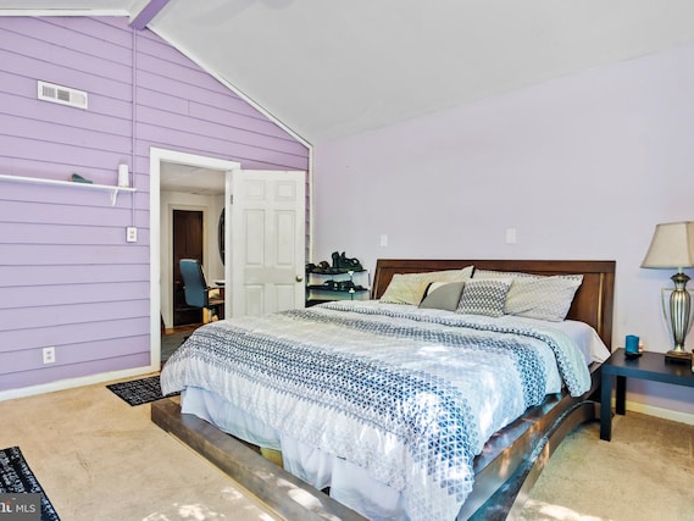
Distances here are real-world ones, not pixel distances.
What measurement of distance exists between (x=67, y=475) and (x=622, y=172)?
3.86 metres

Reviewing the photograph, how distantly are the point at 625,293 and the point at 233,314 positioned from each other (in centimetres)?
344

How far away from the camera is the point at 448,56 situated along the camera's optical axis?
11.3 ft

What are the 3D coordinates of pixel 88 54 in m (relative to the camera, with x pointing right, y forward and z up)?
(-2.13, 3.54, 1.70)

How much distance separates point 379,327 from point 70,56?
3.28 m

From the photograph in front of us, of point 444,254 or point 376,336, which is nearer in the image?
point 376,336

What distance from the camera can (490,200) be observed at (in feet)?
12.3

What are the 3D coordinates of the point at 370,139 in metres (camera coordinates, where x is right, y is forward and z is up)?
(0.25, 4.67, 1.31)

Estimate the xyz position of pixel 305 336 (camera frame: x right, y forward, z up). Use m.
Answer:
(-0.22, 2.29, -0.40)

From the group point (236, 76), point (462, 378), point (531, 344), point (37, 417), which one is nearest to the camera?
point (462, 378)

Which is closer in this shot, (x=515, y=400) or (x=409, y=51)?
(x=515, y=400)

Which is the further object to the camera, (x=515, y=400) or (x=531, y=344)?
(x=531, y=344)

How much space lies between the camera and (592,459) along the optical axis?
2.36m

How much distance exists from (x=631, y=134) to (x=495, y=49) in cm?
115

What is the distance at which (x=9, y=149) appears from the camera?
3184 mm

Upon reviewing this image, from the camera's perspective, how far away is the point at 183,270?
4927mm

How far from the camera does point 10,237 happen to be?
3.21 metres

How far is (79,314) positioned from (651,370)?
4.10 meters

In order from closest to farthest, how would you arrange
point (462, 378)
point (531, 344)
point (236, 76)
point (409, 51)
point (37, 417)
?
point (462, 378)
point (531, 344)
point (37, 417)
point (409, 51)
point (236, 76)

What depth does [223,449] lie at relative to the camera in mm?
2105

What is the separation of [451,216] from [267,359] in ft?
8.24

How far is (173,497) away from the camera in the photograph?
193 cm

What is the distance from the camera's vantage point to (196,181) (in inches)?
235
